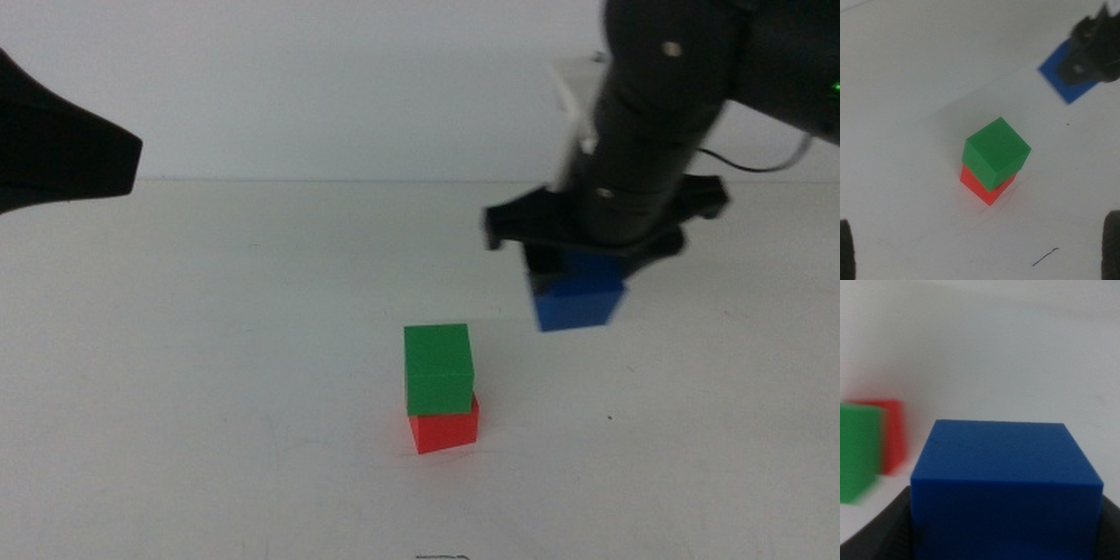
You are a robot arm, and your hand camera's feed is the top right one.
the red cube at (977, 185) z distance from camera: 47 centimetres
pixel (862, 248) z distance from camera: 46 centimetres
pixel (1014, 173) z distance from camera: 47 centimetres
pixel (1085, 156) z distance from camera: 56 centimetres
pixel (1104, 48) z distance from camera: 32 centimetres
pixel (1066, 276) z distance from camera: 46 centimetres
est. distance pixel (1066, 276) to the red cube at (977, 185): 14 centimetres
